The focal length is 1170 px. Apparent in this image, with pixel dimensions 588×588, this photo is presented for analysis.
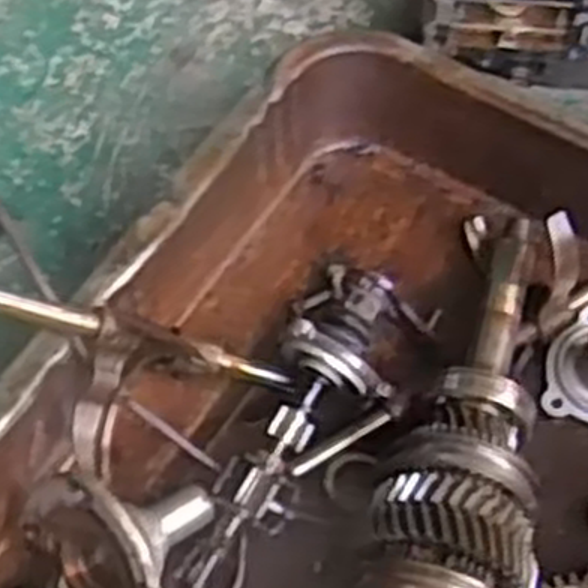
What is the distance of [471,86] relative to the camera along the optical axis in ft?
2.661

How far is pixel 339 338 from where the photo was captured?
0.750 metres

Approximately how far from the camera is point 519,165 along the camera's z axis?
81.2 cm

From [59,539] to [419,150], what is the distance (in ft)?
1.203

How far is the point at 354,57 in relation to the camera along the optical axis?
2.680 ft

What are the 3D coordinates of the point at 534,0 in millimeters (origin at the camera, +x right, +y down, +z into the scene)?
(174, -212, 841)

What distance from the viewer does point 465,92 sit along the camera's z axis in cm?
81.0

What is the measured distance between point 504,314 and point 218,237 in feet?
0.665

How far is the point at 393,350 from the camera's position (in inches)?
29.80

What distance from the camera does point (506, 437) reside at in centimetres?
72.1

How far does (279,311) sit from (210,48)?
0.260 metres

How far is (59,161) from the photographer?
89.7 cm

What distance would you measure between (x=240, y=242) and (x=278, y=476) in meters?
0.193

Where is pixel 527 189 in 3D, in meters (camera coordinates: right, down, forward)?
(0.162, -0.073, 0.814)

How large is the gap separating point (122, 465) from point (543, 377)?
29.0 centimetres

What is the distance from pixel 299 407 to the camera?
28.85 inches

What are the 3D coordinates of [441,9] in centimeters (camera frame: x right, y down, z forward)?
(10.9, -21.0, 85.9)
